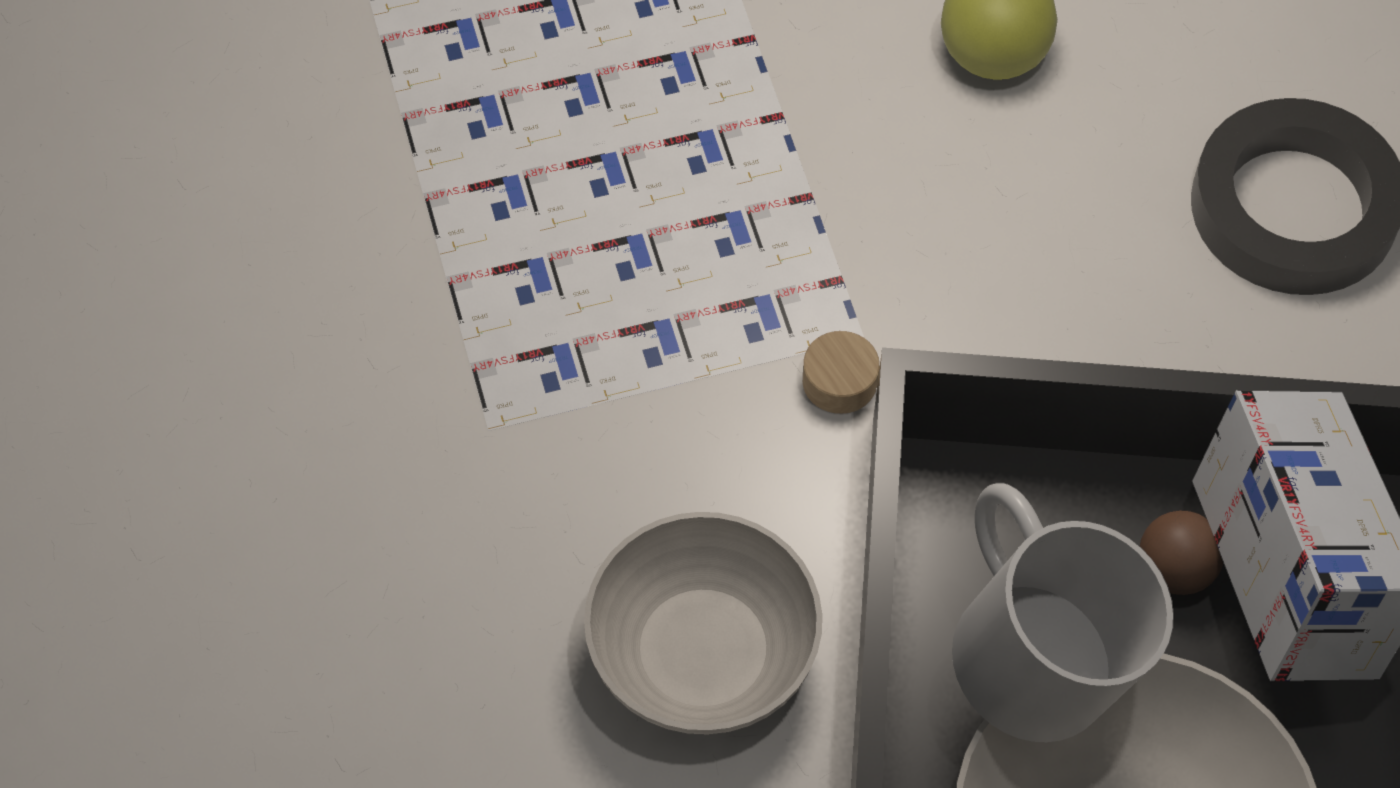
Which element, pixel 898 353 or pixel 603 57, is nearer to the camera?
pixel 898 353

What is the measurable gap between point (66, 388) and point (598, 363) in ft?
0.938

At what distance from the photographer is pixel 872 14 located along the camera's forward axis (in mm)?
1526

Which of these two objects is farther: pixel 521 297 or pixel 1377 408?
pixel 521 297

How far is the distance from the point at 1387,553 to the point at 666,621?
35.8 centimetres

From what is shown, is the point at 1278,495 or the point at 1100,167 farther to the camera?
the point at 1100,167

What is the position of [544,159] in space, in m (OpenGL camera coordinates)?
(-0.088, 0.132, -1.476)

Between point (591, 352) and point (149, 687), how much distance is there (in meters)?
0.294

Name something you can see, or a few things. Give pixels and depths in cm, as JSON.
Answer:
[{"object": "mug", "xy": [1065, 615], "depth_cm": 127.8}]

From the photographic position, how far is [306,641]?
1.332m

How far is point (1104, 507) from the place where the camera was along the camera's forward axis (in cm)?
136.7

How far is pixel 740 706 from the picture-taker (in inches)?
51.41

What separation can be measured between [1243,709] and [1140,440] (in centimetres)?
16.5

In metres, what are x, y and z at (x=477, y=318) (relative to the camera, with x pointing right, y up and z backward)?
(-0.121, 0.041, -1.425)

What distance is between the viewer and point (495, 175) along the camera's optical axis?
1.470m

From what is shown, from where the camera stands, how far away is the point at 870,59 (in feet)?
4.955

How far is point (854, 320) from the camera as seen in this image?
142.5 centimetres

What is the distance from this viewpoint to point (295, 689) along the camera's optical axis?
131.9 cm
